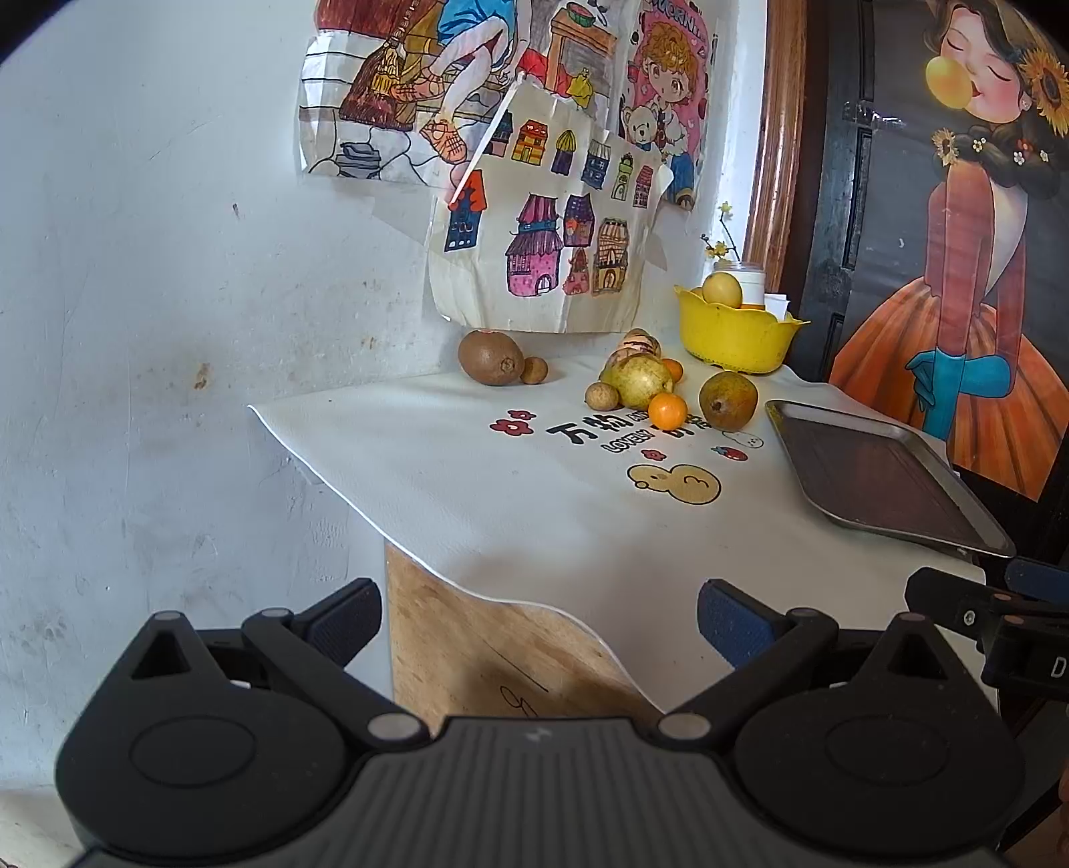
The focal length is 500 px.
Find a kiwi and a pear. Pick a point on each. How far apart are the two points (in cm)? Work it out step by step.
Kiwi: at (492, 356), depth ≈ 42.6 cm
Pear: at (640, 378), depth ≈ 42.1 cm
Gap across the image ≈ 13.0 cm
Depth gap = 42.6 − 42.1 = 0.5 cm
Total distance = √(gap across the image² + depth gap²) = √(13.0² + 0.5²) = 13.0 cm
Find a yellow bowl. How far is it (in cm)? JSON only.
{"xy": [736, 338], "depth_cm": 64.1}
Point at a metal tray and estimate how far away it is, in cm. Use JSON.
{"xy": [870, 474], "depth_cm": 38.5}
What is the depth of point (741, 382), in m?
0.412
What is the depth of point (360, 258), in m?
0.357
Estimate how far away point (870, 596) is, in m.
0.222
